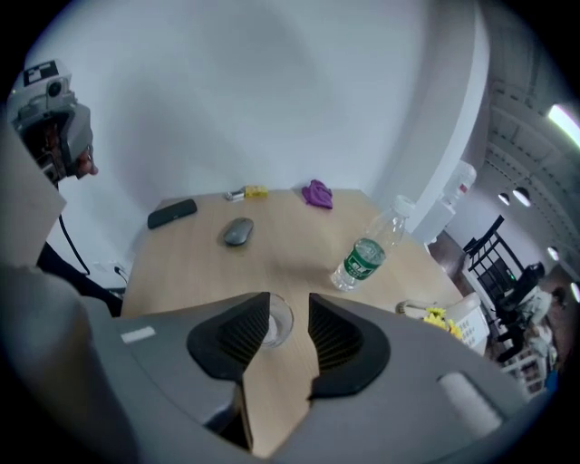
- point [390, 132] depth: 561 mm
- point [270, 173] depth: 541 mm
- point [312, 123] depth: 447 mm
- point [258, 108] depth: 356 mm
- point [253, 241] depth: 359 mm
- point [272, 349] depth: 188 mm
